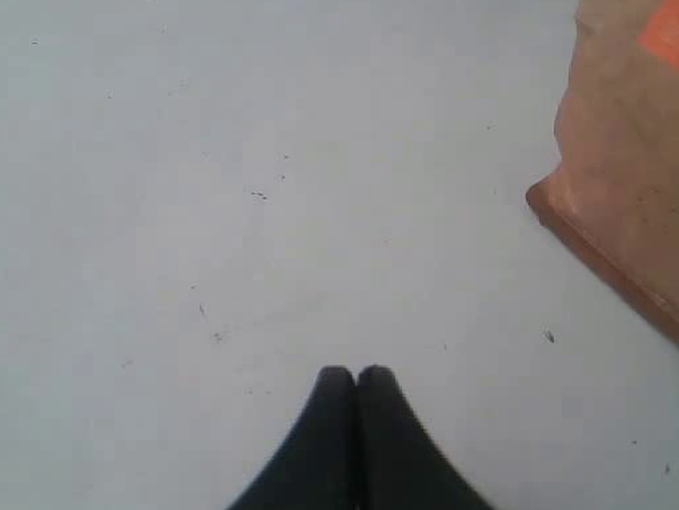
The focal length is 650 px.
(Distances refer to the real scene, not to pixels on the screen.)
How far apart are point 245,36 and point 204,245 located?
0.180m

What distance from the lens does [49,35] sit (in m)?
0.431

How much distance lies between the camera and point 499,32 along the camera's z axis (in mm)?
411

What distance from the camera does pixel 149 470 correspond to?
0.232m

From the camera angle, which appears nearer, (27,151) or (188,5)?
(27,151)

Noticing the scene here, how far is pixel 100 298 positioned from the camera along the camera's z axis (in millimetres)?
283

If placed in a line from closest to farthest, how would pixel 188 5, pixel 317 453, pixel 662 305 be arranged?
pixel 317 453
pixel 662 305
pixel 188 5

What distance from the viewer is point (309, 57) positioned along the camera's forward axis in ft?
1.316

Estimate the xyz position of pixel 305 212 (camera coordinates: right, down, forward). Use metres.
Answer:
(-0.016, -0.020, 0.313)

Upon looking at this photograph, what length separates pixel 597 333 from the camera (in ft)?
0.860

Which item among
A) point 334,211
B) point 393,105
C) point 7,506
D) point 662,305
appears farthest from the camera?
point 393,105

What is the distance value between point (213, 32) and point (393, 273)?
0.231 meters

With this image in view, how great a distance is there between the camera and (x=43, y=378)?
0.258 meters

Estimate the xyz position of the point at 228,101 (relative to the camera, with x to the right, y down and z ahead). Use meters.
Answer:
(-0.064, -0.088, 0.375)

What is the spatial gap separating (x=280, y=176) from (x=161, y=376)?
0.121m

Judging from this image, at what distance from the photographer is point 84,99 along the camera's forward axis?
0.383 meters

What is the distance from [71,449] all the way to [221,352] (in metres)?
0.062

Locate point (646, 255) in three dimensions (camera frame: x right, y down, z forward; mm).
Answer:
(123, 0, 263)

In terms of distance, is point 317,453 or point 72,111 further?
point 72,111

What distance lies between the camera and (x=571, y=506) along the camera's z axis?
0.218 meters

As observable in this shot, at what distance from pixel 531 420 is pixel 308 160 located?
0.561ft

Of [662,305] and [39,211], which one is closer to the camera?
[662,305]
